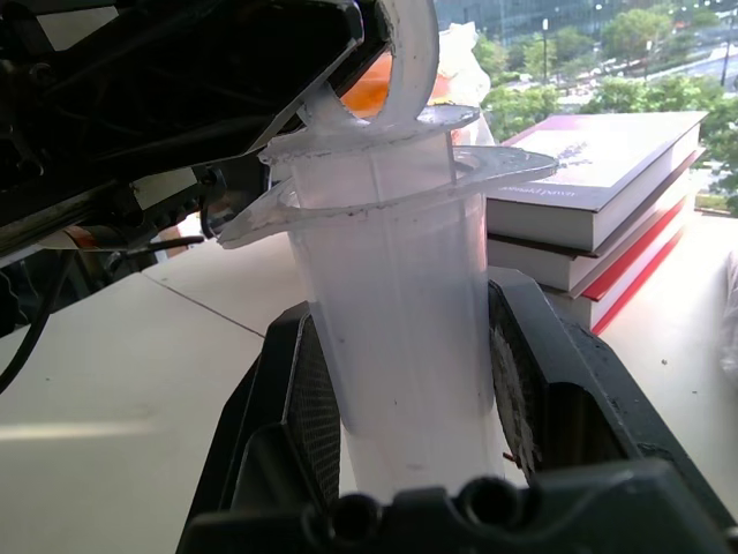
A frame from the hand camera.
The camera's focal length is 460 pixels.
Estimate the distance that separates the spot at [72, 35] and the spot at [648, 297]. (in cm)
~41.8cm.
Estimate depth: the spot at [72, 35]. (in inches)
~3.7in.
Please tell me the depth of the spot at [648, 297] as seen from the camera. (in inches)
~14.9in.
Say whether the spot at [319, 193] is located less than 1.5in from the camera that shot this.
No.
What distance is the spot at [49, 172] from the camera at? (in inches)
~3.5in.
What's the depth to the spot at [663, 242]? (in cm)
~41.3cm.
